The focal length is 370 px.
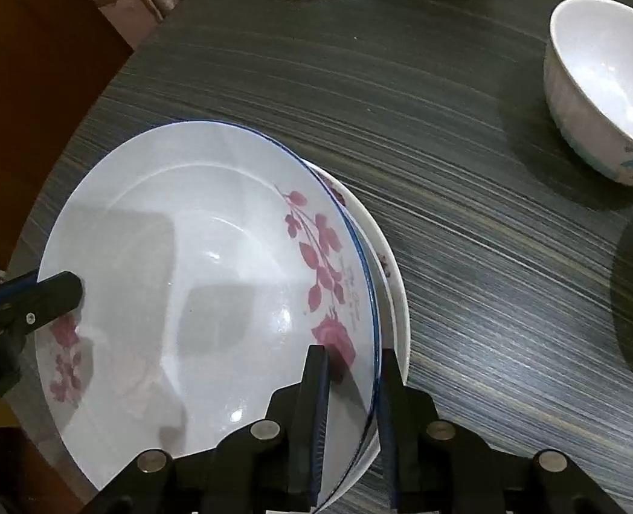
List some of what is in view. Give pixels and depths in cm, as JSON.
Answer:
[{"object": "flowered plate", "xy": [205, 276], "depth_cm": 16.0}]

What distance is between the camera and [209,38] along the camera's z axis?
25.4 cm

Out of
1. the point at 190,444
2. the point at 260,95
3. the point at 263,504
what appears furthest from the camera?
the point at 260,95

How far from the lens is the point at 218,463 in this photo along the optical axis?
66 mm

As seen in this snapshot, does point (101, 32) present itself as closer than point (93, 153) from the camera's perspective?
No

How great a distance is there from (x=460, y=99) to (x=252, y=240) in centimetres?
14.3

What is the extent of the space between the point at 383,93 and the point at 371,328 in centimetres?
15.4

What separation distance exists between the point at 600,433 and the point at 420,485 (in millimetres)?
142

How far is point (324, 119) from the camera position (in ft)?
0.676

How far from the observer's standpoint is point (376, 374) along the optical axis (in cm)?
10.2

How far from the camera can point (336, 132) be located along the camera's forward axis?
202 mm

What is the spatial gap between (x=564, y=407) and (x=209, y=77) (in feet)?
0.976

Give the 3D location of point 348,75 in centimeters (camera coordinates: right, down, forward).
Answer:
(1.8, -11.3, 21.2)

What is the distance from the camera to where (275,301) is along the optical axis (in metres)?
0.149

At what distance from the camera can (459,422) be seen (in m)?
0.149

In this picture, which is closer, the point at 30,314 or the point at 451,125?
the point at 30,314

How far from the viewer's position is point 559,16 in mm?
126

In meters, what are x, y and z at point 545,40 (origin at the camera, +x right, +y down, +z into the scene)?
(0.155, -0.153, 0.191)
